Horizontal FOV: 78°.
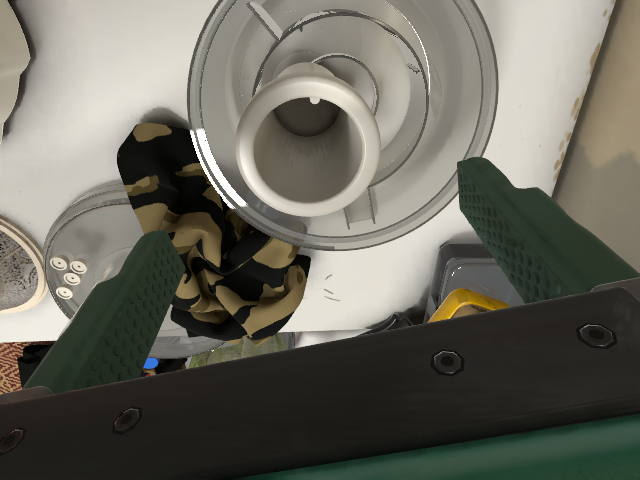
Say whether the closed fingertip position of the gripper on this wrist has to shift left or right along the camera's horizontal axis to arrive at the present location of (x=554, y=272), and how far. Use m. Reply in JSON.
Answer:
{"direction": "right", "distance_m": 0.054}

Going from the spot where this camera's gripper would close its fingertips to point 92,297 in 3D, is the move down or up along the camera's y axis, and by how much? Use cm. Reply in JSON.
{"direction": "down", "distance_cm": 2.6}

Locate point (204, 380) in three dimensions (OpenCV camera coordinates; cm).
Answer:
(-1.9, 2.3, 6.6)

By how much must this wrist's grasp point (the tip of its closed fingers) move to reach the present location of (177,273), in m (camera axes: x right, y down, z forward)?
(-0.052, 0.021, 0.002)

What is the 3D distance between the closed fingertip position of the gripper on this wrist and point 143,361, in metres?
0.075

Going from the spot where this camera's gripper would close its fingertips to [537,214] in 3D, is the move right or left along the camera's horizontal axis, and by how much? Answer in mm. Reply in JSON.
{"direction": "right", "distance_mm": 59}

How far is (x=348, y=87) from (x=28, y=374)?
3.726ft

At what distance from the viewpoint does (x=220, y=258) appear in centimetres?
31.6

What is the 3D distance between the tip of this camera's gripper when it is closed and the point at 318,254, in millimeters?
248

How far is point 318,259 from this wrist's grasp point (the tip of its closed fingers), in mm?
251

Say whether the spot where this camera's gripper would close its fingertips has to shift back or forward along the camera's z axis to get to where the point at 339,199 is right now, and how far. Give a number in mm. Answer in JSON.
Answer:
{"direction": "forward", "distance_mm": 71}

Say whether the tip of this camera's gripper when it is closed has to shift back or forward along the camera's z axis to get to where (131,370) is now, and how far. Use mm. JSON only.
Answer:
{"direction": "back", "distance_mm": 39}

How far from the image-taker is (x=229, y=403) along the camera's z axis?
0.200 ft

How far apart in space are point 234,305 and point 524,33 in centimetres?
31.5

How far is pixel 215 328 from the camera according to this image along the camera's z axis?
1.207 feet

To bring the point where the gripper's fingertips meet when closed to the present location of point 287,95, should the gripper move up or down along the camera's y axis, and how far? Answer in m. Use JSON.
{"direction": "up", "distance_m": 0.062}

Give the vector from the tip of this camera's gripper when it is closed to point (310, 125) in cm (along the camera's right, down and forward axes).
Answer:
(-0.4, -8.2, 16.0)

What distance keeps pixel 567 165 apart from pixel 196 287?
342mm

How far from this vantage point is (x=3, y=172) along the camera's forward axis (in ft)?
1.120

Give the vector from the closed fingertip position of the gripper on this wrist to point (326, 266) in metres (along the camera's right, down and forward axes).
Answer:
(0.010, 0.035, 0.255)
